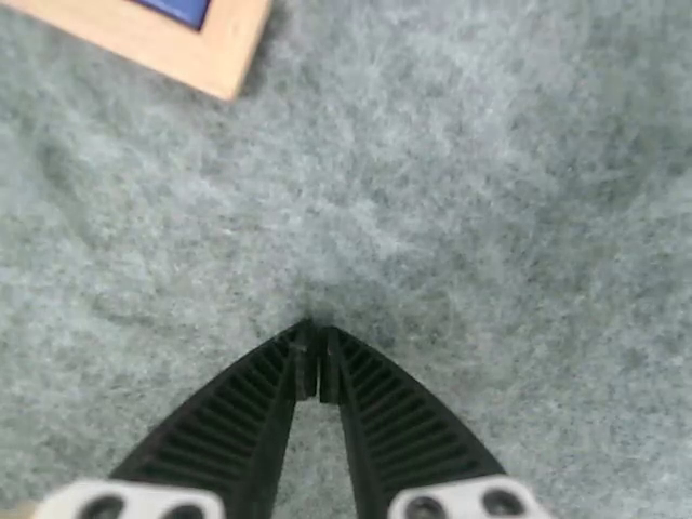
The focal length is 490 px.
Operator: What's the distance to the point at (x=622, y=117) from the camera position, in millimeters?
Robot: 109 mm.
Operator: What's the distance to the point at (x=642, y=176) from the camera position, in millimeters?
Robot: 113 mm.
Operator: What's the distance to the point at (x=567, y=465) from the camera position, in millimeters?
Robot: 136 mm.
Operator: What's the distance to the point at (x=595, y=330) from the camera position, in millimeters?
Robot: 123 mm.
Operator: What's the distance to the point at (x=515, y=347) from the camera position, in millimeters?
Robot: 123 mm.
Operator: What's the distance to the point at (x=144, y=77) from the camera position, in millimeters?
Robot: 99 mm.
